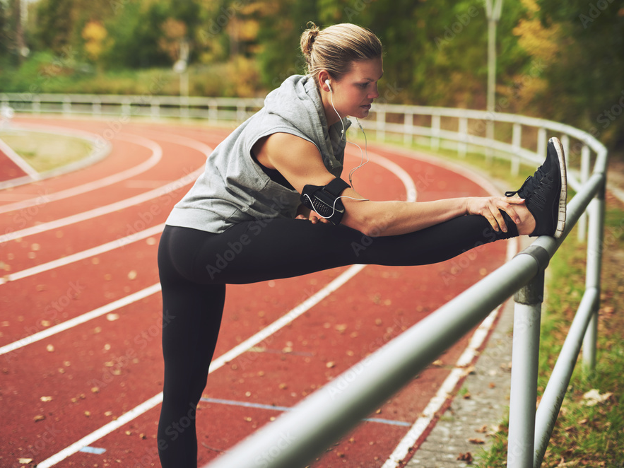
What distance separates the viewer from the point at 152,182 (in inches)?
550

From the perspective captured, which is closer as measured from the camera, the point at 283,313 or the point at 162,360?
the point at 162,360

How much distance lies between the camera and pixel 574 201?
2.41m

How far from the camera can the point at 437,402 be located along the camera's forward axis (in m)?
4.03

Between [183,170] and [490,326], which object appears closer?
[490,326]

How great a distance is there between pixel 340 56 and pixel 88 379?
344cm

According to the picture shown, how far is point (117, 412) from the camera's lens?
13.4 feet

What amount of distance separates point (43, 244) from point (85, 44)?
5853cm

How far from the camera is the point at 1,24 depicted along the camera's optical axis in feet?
193

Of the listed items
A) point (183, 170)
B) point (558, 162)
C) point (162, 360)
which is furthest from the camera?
point (183, 170)

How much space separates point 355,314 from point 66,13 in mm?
72500

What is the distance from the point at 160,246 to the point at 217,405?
6.91 feet

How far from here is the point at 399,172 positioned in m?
13.8

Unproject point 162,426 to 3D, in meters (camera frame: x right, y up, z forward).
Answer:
(-0.54, -0.70, 2.39)

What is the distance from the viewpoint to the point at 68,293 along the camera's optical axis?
21.8 ft

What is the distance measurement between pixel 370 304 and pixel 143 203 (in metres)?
6.54

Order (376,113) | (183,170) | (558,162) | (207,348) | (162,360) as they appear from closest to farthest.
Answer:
1. (558,162)
2. (207,348)
3. (162,360)
4. (183,170)
5. (376,113)

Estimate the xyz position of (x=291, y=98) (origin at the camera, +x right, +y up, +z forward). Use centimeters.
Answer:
(-6, 42, 206)

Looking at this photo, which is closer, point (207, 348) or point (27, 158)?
point (207, 348)

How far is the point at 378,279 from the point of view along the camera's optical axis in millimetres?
6851

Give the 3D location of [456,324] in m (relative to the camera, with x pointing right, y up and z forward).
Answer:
(0.24, -0.15, 1.12)

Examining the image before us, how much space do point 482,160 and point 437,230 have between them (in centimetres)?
1378

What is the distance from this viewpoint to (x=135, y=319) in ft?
19.2
